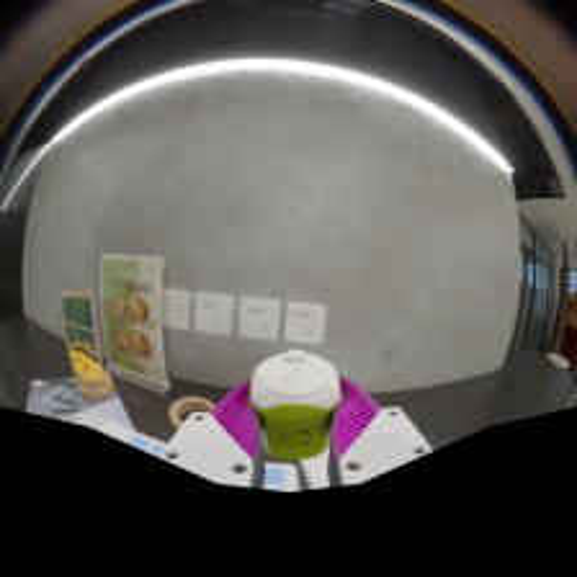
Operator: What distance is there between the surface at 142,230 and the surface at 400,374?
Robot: 766 mm.
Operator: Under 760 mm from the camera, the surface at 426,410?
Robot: Yes.
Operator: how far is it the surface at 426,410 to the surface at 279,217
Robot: 591 mm.
